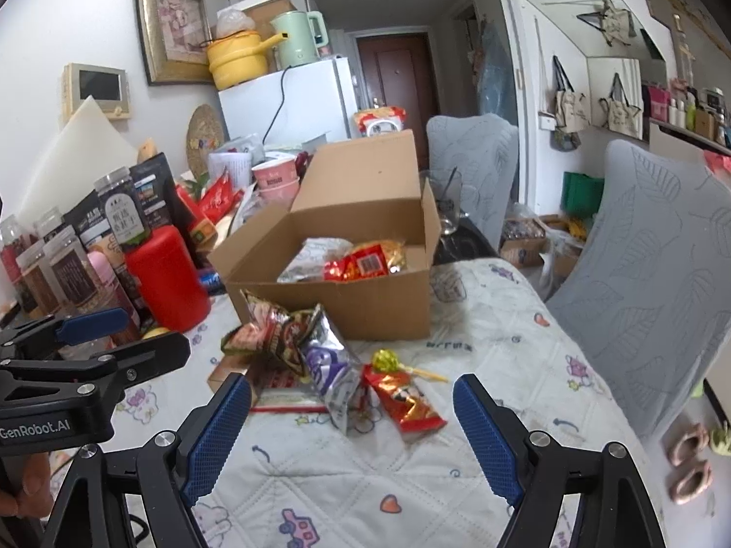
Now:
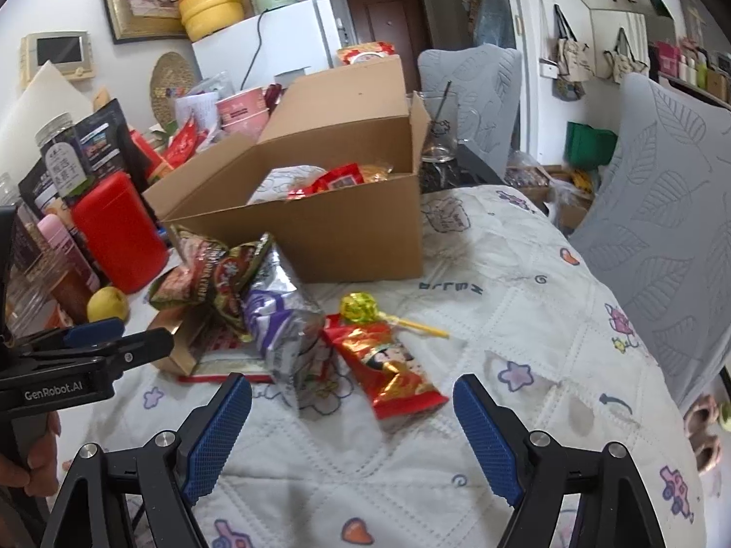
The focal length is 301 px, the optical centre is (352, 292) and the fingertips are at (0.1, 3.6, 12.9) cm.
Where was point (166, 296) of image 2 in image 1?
[239, 346]
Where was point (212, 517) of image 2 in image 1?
[279, 507]
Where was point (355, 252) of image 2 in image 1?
[382, 320]
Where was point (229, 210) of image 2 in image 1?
[288, 283]
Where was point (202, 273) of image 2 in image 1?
[274, 332]
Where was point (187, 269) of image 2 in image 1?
[256, 326]
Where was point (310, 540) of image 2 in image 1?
[356, 515]
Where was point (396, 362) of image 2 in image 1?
[414, 397]
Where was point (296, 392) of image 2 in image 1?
[346, 418]
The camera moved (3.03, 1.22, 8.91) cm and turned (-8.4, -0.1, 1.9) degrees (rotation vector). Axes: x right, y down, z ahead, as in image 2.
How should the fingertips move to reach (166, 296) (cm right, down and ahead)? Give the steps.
Match in image 1: (239, 346)
Lens distortion: too large to triangulate
Estimated depth ≈ 19.3 cm
Right of the camera ≈ -13.9 cm
Down from the camera ≈ 0.3 cm
Offset = (right, down, depth) - fingertips = (-13.9, 0.3, 19.3) - (0.1, 3.6, 12.9) = (-14.0, -3.3, 6.4) cm
Is that point where the fingertips would close? no
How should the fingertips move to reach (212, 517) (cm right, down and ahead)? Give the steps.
Match in image 1: (279, 507)
Lens distortion: too large to triangulate
Estimated depth ≈ 12.9 cm
Right of the camera ≈ -8.5 cm
Down from the camera ≈ 13.5 cm
Offset = (right, down, depth) - fingertips = (-8.5, 13.5, 12.9) - (0.1, 3.6, 12.9) = (-8.6, 9.9, 0.0) cm
Is that point where the fingertips would close? no
